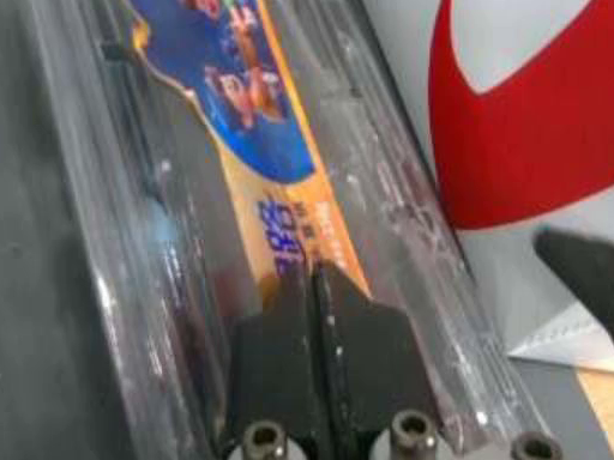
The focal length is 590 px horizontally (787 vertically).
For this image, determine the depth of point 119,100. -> 15.4 centimeters
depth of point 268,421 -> 9.5 centimeters
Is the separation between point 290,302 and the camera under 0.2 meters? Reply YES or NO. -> YES
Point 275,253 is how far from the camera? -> 14.6 centimeters
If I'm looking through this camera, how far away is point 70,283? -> 13.1 centimeters
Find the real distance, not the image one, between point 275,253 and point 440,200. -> 15.3 centimeters
